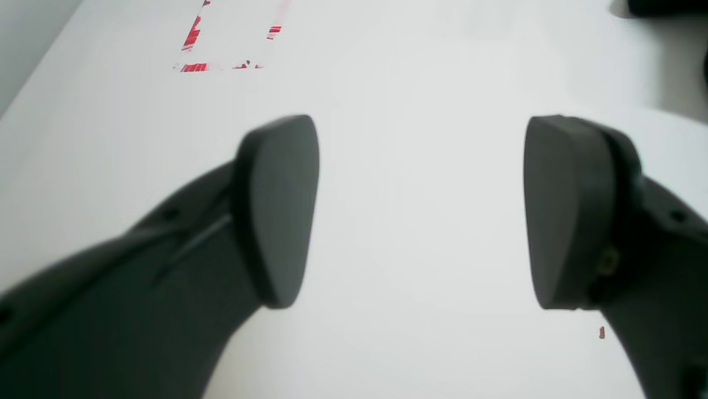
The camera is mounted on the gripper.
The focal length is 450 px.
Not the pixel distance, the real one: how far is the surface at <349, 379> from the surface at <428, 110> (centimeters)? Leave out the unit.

15.6

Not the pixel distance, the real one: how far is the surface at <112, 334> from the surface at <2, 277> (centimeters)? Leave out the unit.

32.8

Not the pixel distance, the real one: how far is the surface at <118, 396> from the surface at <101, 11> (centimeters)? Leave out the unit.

49.8

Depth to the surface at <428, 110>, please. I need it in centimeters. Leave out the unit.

27.2

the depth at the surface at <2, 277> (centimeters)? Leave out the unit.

33.3

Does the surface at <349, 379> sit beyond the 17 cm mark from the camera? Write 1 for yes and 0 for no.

1

